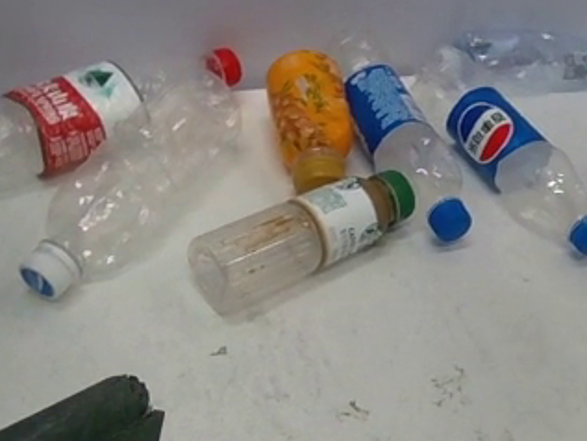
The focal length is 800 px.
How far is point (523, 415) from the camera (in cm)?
53.2
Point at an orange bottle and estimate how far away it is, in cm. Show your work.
Location: (304, 82)
Endpoints: (277, 127), (349, 109)
Span in pixels = √((349 - 277)² + (127 - 109)²) = 74 px
Real span ≈ 5.8 cm
Depth = focal length · real span / span in pixels = 800 · 5.8 / 74 = 62.7 cm
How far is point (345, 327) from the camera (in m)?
0.554
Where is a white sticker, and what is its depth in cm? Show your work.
Location: (337, 202)
Endpoints: (329, 186), (353, 252)
Span in pixels = √((353 - 329)² + (252 - 186)²) = 70 px
Real span ≈ 4.9 cm
Depth = focal length · real span / span in pixels = 800 · 4.9 / 70 = 56.0 cm
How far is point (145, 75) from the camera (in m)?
0.634
